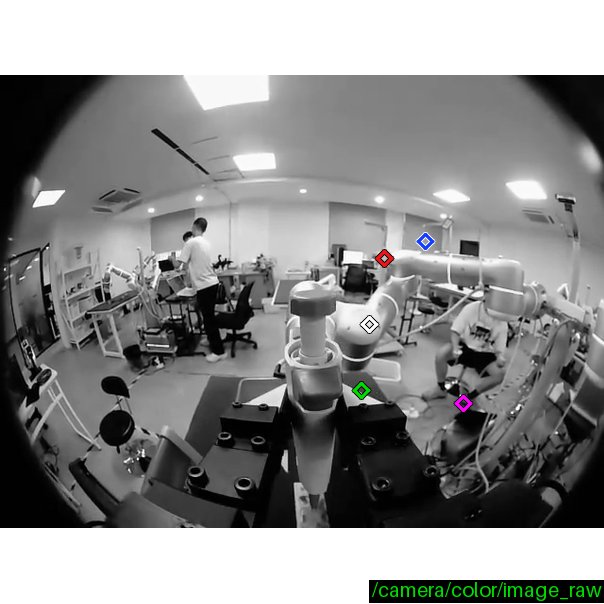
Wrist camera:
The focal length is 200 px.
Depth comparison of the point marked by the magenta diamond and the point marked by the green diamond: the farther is the point marked by the magenta diamond.
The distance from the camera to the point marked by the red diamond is 2.20 m.
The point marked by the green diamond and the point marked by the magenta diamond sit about 1.61 m from each other.
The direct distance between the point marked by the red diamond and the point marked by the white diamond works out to 2.04 m.
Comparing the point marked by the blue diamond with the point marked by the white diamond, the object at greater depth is the point marked by the blue diamond.
